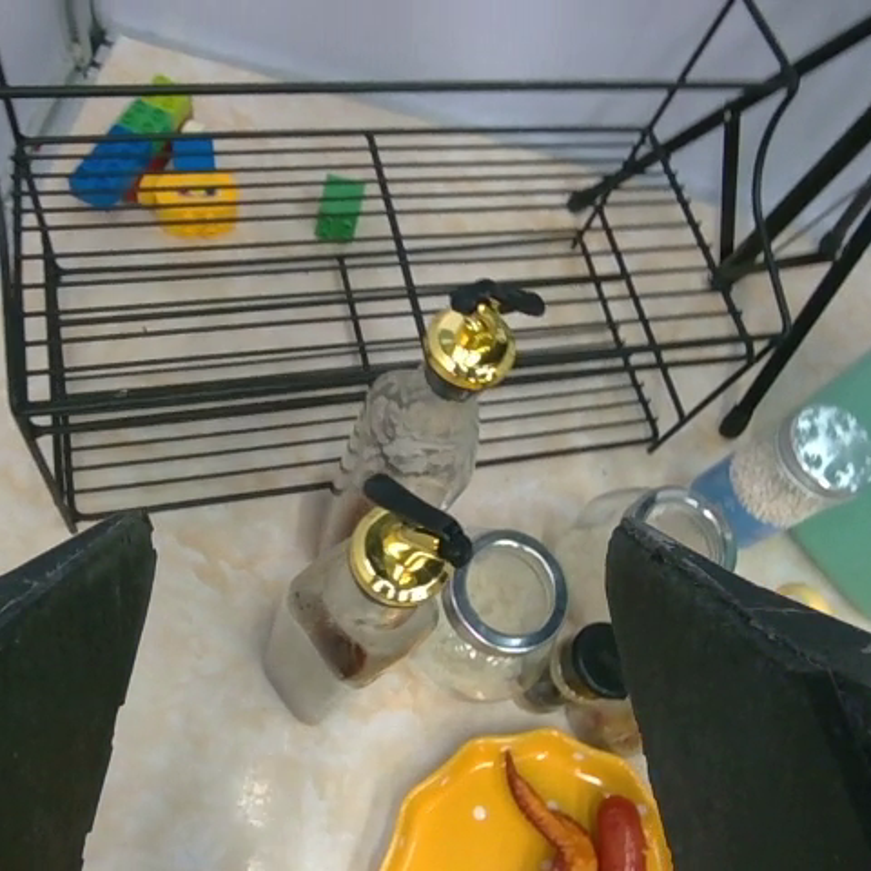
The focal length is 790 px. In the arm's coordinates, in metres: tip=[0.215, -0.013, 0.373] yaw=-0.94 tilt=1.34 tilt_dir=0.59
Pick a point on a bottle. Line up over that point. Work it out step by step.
Bottle: at (351, 616)
Spot straight below the gripper: (262, 738)
Error right in the image: about 0.021 m
Error up in the image: about 0.023 m
Image right, in the arm's axes = (cos(yaw), sin(yaw)) = (cos(-0.94), sin(-0.94)) = (0.590, -0.808)
Image up, in the arm's axes = (-sin(yaw), cos(yaw)) = (0.808, 0.590)
Move = error right * image right + error up * image up = 0.021 * (0.590, -0.808) + 0.023 * (0.808, 0.590) = (0.031, -0.003) m
New position = tip + move = (0.215, -0.013) + (0.031, -0.003) = (0.246, -0.016) m
Distance to move = sqrt(0.031^2 + (-0.003)^2) = 0.031 m
Lined up before moving (within 0.02 m)? 0.031 >= 0.02, so no
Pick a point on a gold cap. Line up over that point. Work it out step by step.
Gold cap: at (400, 567)
Spot straight below the gripper: (262, 738)
Error right in the image: about 0.028 m
Error up in the image: about 0.027 m
Image right, in the arm's axes = (cos(yaw), sin(yaw)) = (cos(-0.94), sin(-0.94)) = (0.590, -0.808)
Image up, in the arm's axes = (-sin(yaw), cos(yaw)) = (0.808, 0.590)
Move = error right * image right + error up * image up = 0.028 * (0.590, -0.808) + 0.027 * (0.808, 0.590) = (0.038, -0.007) m
New position = tip + move = (0.215, -0.013) + (0.038, -0.007) = (0.253, -0.020) m
Distance to move = sqrt(0.038^2 + (-0.007)^2) = 0.039 m
Lined up before moving (within 0.02 m)? 0.039 >= 0.02, so no
